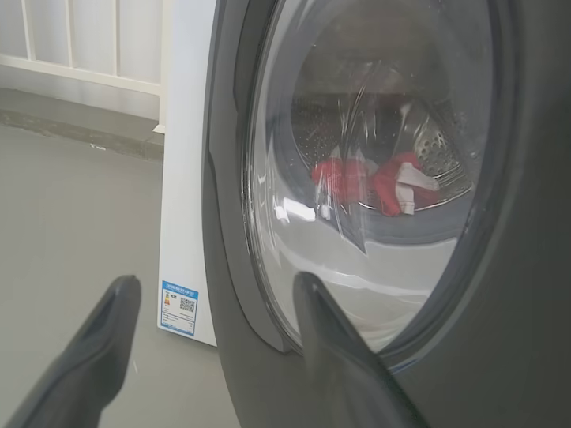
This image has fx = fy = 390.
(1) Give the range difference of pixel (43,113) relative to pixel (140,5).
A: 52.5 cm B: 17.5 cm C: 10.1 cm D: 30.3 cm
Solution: B
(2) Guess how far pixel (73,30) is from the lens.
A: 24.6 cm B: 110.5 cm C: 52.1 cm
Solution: B
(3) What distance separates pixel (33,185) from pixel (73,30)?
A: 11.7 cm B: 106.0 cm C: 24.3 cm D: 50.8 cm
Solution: D
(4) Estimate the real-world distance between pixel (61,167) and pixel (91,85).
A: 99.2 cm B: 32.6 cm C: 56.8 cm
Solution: B
